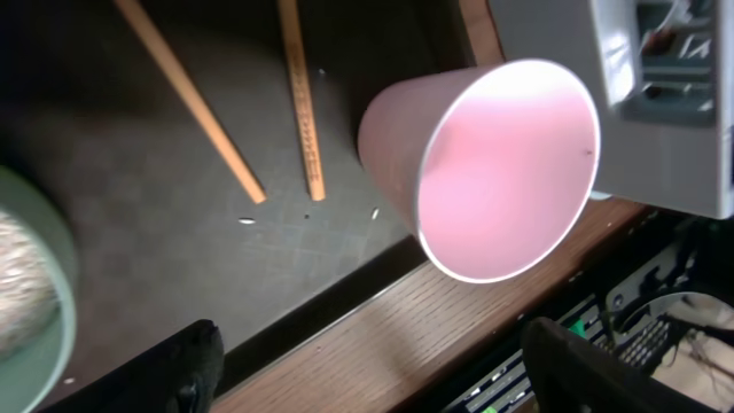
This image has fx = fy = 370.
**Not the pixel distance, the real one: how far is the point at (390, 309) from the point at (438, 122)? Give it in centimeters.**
approximately 16 centimeters

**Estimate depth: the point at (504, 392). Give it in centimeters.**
approximately 29 centimeters

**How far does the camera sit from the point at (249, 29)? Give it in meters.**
approximately 0.15 meters

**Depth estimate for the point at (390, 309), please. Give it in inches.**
approximately 9 inches

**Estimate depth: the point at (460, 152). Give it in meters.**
approximately 0.19 meters

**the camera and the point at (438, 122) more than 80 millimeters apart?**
yes

